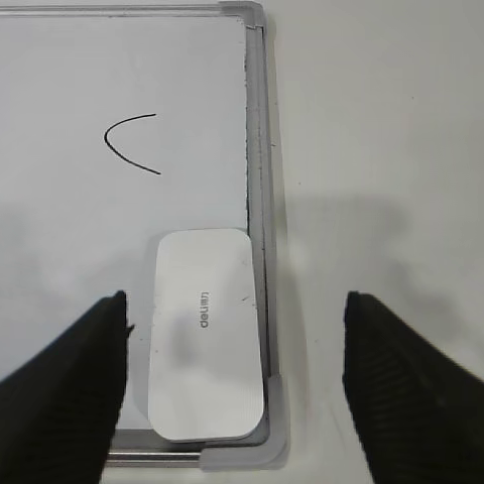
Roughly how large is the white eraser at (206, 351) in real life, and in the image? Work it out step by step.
True span: about 13.2 cm
Opposite edges: (206, 230), (206, 440)
Span in pixels = 440 - 230 = 210 px
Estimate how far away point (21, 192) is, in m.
0.39
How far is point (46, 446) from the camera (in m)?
0.07
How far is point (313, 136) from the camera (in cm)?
43.0
